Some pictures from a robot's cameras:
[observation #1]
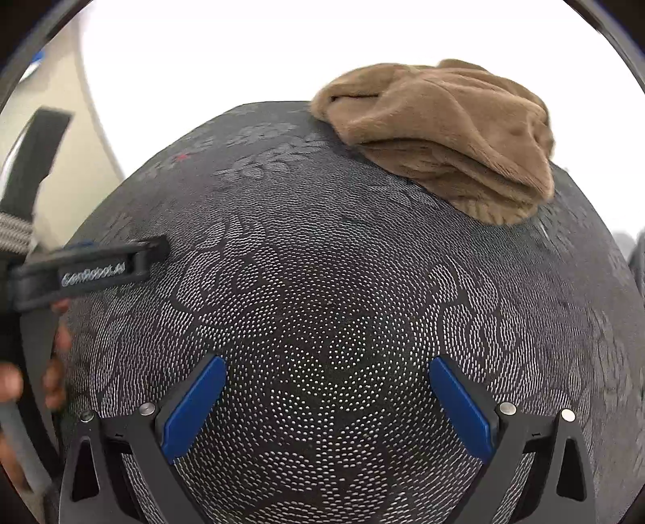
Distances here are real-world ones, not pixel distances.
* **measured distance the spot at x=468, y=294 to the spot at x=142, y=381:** 19.3 centimeters.
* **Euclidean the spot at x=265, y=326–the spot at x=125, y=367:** 9.3 centimeters.
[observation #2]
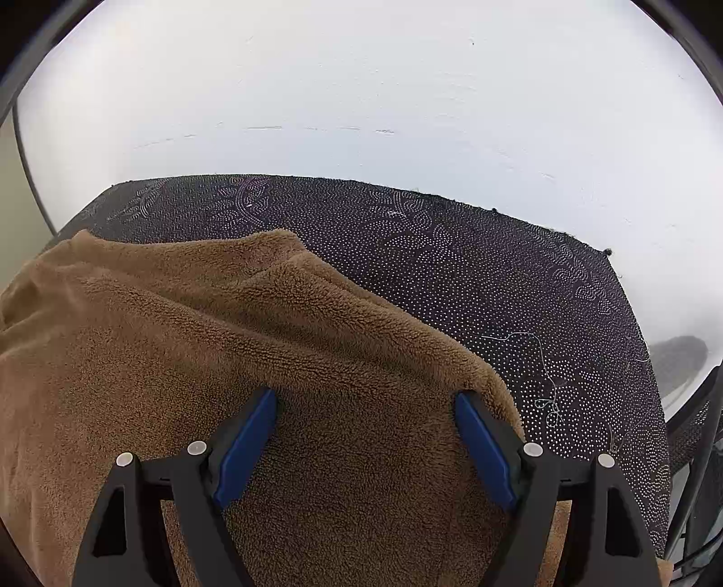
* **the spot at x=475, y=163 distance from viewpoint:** 23.6 centimeters.
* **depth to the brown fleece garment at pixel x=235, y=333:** 12.0 centimeters.
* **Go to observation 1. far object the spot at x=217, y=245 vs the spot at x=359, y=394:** The spot at x=217, y=245.
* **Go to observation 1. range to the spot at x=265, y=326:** 12.2 centimeters.
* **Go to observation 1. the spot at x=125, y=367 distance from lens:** 10.4 centimeters.
